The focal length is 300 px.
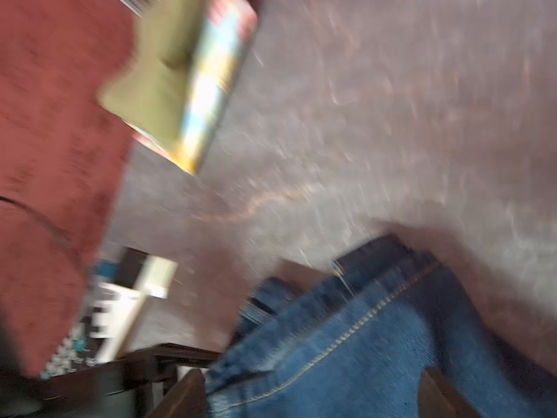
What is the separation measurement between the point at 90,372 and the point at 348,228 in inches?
9.04

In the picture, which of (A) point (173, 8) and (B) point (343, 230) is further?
(A) point (173, 8)

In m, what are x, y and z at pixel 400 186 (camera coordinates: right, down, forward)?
(0.110, -0.019, 0.258)

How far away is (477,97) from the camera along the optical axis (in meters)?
0.237

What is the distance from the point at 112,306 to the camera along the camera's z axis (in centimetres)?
26.4

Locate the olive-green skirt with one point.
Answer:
(162,71)

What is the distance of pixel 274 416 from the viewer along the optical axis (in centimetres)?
20.3

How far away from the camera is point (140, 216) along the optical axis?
48.6cm

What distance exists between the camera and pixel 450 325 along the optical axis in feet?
0.570

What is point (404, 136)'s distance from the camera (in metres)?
0.267

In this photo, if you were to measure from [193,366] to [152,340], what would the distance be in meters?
0.188

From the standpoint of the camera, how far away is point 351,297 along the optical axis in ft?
0.709

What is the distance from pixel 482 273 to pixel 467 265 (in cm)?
1.1

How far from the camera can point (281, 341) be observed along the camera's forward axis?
0.223 metres

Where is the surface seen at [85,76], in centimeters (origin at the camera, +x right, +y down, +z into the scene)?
(-32.1, -20.7, 54.1)

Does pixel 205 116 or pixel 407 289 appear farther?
pixel 205 116

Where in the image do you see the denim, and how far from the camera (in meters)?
(323,394), 0.189 meters

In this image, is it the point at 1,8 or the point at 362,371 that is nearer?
the point at 362,371

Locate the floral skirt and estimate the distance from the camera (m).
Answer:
(213, 85), 0.414 m

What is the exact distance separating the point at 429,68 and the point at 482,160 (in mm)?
98
